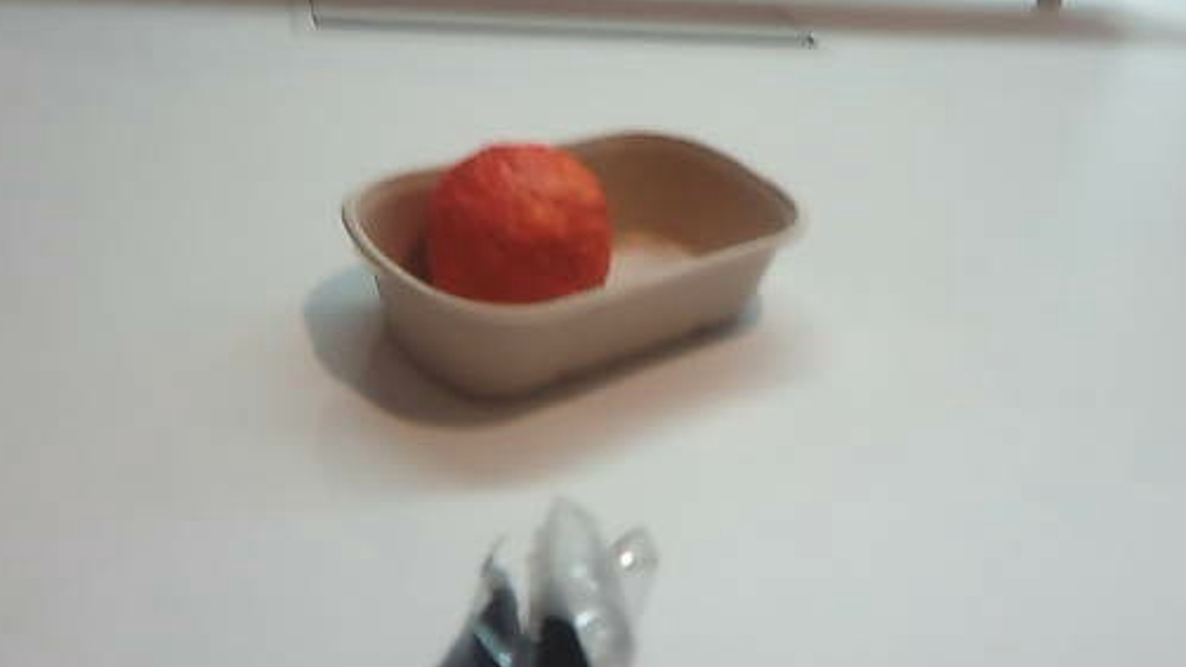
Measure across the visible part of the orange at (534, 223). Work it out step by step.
True size: about 6.7 cm
Opposite edges: (427, 223), (609, 223)
Size in the image = 609 - 427 = 182 px
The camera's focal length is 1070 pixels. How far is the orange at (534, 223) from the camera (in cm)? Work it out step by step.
Distance = focal length * true size / size in the image = 1070 * 6.7 / 182 = 39.4 cm
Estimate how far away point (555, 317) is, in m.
0.360
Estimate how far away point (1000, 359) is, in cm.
46.3
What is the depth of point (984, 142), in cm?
69.3
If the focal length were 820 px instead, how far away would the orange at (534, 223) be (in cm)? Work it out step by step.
Distance = focal length * true size / size in the image = 820 * 6.7 / 182 = 30.2 cm
